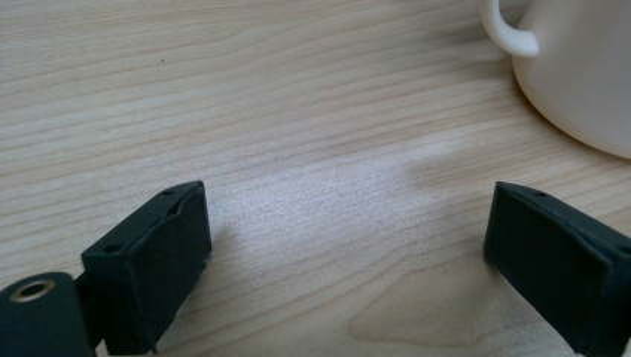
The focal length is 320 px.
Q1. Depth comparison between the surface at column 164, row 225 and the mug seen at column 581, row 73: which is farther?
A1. mug seen at column 581, row 73

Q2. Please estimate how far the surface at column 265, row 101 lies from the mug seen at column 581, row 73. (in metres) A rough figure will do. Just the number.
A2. 0.11

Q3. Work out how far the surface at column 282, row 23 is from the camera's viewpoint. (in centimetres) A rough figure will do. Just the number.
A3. 15

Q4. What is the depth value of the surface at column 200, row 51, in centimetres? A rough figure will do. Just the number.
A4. 14

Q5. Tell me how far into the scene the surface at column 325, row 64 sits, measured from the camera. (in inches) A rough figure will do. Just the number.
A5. 5

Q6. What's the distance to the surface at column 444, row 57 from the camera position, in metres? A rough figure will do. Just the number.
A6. 0.14

